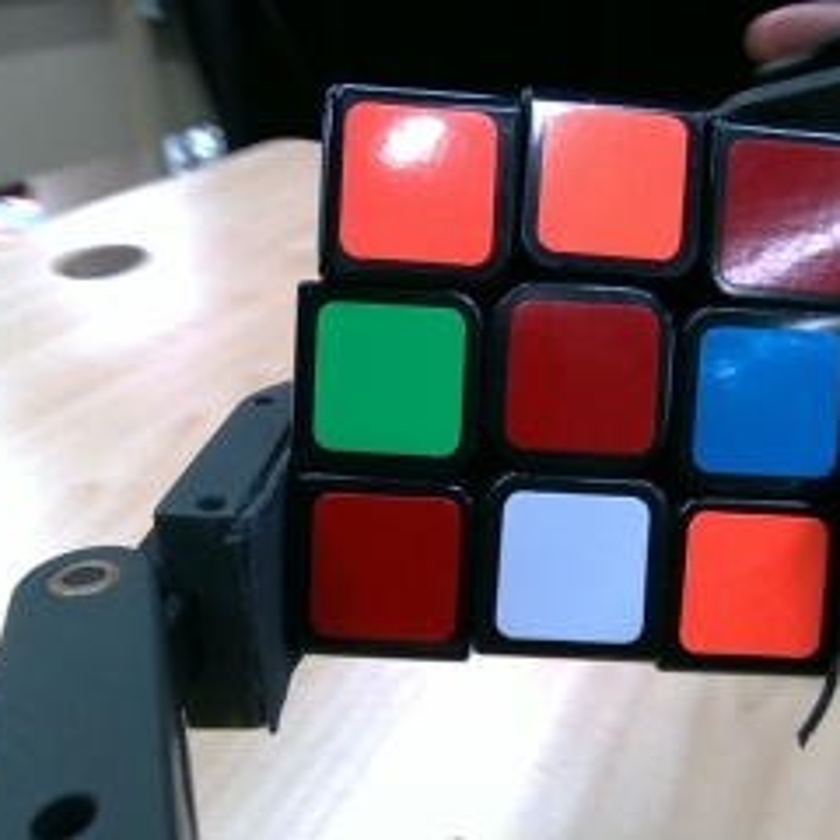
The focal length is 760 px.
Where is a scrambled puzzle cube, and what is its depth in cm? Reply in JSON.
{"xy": [586, 306], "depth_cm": 8.3}
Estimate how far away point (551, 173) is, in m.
0.083
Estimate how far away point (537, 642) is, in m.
0.085
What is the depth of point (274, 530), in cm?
8.1
